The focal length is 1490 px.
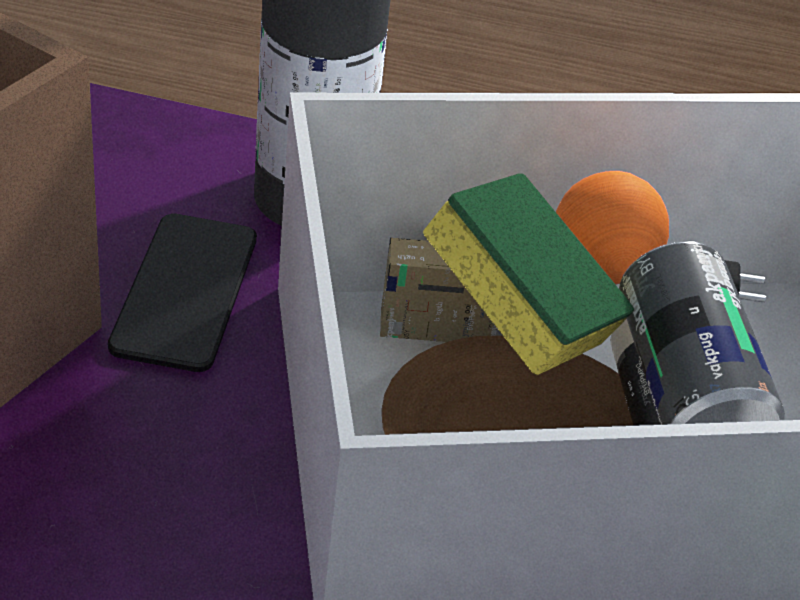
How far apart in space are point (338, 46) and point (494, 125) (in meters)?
0.120

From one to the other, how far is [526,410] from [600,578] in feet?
0.532

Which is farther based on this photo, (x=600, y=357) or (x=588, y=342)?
(x=600, y=357)

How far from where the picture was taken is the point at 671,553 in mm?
835

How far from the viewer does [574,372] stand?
1.003 meters

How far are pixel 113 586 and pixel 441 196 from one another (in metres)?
0.341

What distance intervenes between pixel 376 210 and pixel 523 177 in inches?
6.02

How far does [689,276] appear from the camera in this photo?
0.855m

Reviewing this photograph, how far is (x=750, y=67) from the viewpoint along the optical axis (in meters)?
2.562

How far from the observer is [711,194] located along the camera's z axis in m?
1.049

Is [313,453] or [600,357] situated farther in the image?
[600,357]

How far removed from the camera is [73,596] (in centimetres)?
85.8

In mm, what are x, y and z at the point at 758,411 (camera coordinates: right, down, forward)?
(194, 60, 807)

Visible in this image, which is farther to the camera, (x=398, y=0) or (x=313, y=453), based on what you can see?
(x=398, y=0)

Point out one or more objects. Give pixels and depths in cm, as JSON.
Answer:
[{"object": "can", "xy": [696, 339], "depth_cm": 82.3}, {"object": "phone", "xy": [183, 293], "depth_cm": 104.0}]

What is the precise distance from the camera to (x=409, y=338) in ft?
3.397

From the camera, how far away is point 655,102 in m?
0.986

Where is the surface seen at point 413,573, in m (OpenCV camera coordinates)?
(0.007, 0.149, 0.815)
